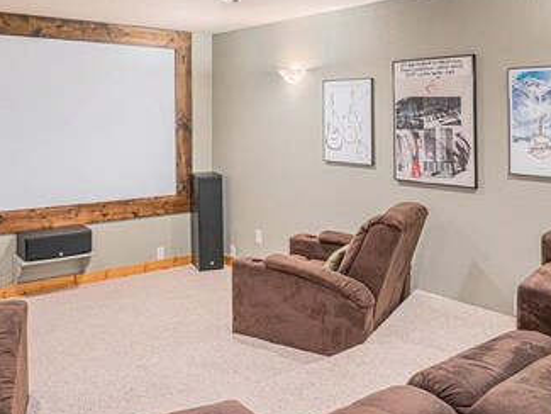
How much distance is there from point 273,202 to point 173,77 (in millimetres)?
1729

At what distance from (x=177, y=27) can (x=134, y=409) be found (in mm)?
4036

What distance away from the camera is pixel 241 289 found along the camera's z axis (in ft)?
13.0

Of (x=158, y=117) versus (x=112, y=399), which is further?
(x=158, y=117)

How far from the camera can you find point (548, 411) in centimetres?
196

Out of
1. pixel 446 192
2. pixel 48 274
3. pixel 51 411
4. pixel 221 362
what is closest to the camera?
pixel 51 411

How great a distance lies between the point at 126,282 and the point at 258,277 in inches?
85.9

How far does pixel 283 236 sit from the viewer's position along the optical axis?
580 cm

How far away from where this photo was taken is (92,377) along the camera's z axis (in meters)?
3.40

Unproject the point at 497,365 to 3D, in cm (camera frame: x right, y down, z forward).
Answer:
(87, 61, 237)

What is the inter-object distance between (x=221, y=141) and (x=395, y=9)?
2.53m

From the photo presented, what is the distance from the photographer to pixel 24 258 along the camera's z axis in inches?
193

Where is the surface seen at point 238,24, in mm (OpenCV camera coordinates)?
(-384, -1864, 5657)

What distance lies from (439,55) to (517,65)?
600 millimetres

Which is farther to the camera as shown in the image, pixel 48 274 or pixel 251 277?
pixel 48 274

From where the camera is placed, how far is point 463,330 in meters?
4.05

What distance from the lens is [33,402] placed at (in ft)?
10.0

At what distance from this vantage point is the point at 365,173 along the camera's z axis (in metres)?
5.02

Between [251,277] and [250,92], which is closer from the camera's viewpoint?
[251,277]

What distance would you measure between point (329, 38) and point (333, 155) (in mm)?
1070

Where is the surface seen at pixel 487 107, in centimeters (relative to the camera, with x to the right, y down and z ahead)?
(153, -73, 420)

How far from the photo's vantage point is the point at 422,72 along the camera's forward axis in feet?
14.7

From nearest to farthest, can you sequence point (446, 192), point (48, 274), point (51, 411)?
point (51, 411)
point (446, 192)
point (48, 274)
